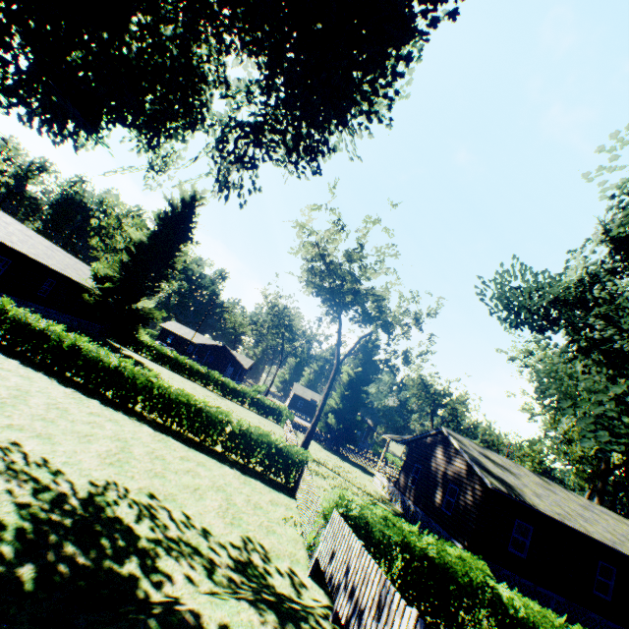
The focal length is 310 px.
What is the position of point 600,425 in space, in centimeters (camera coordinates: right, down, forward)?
(1274, 492, 1398)

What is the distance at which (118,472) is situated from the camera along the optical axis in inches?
358

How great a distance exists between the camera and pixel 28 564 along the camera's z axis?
16.3 ft

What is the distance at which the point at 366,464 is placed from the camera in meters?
41.4

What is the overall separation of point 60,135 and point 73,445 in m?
10.2

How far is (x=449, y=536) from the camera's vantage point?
688 inches

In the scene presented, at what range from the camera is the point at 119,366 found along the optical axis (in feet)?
51.6

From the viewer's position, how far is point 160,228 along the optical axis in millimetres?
35250

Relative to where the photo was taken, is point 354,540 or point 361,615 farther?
point 354,540

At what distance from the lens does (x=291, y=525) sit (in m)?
11.2

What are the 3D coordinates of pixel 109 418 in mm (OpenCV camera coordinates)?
(-8430, 4265, 12938)

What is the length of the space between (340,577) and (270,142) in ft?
40.2

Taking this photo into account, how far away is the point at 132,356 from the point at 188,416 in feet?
77.2

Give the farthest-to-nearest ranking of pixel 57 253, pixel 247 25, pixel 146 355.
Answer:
pixel 146 355
pixel 57 253
pixel 247 25

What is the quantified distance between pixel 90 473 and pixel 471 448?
67.8ft

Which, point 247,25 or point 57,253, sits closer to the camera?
point 247,25

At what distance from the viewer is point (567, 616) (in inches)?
632

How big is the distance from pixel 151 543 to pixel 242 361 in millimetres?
66275

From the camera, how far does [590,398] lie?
18.4m

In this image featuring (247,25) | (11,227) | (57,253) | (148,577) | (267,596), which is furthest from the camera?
(57,253)

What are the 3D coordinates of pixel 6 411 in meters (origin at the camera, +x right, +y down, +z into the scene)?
(-9.16, 2.88, 9.35)

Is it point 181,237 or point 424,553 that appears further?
point 181,237

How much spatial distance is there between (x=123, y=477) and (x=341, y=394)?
33.5 m
